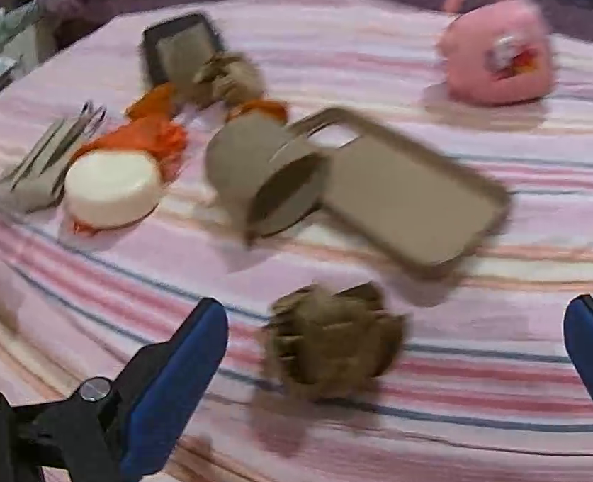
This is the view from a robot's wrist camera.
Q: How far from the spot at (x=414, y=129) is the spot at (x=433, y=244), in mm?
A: 112
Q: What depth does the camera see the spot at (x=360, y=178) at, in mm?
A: 245
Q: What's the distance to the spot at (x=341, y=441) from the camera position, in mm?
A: 146
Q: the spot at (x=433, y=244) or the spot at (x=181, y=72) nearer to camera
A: spot at (x=433, y=244)
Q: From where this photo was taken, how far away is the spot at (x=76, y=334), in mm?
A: 189
